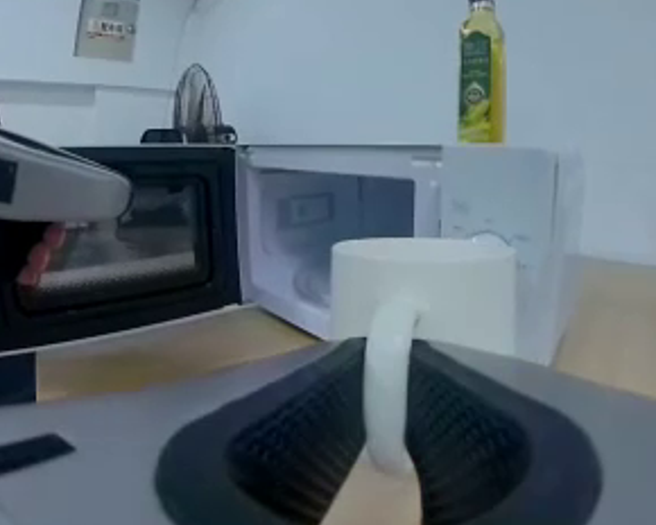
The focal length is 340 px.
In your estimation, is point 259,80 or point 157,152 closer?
point 157,152

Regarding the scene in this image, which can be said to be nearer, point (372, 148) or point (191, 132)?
point (372, 148)

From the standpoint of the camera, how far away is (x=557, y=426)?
0.060 meters

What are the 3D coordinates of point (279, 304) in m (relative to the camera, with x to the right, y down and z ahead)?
(-0.067, 0.058, 0.491)

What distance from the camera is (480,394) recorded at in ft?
0.259

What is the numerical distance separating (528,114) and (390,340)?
898mm

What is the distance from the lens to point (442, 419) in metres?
0.093

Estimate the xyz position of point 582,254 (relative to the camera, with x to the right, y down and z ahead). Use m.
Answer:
(0.634, 0.013, 0.731)

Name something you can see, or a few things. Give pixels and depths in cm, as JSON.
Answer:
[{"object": "cup", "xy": [430, 283], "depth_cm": 11.9}]

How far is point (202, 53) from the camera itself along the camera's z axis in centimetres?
218.4

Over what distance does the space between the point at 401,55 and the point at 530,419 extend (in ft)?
3.898

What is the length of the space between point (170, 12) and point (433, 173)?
3.000 metres

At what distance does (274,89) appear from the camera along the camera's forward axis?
1577mm

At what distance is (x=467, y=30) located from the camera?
28.6 cm

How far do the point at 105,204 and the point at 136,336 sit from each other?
1.161 feet

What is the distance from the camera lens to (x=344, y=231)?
2.205 feet

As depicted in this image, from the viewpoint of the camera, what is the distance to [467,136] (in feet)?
1.053

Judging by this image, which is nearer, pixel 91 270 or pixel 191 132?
pixel 91 270
